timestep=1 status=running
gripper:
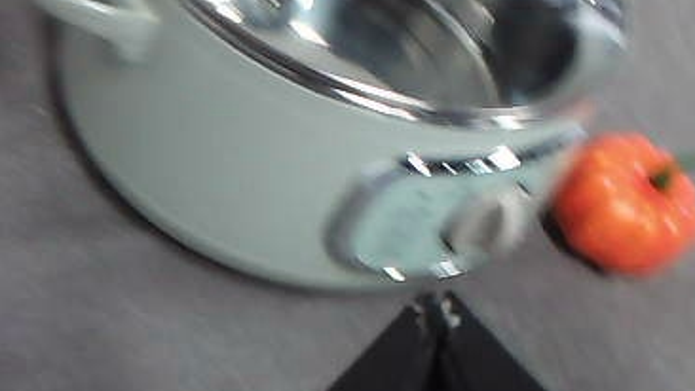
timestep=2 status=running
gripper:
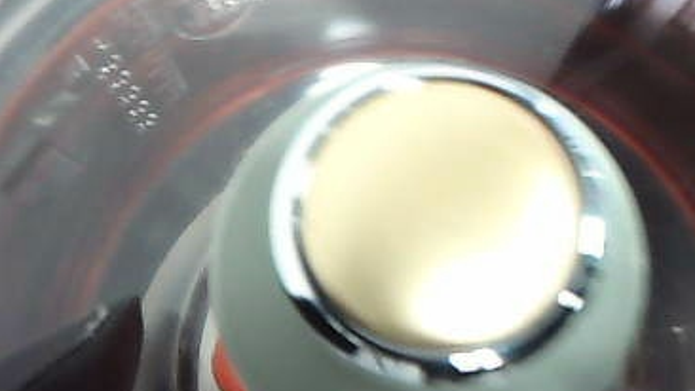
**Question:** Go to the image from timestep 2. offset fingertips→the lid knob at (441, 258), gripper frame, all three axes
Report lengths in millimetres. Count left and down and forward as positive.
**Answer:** -1, -15, -9

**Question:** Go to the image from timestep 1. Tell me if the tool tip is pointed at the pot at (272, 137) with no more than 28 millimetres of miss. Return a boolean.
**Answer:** False

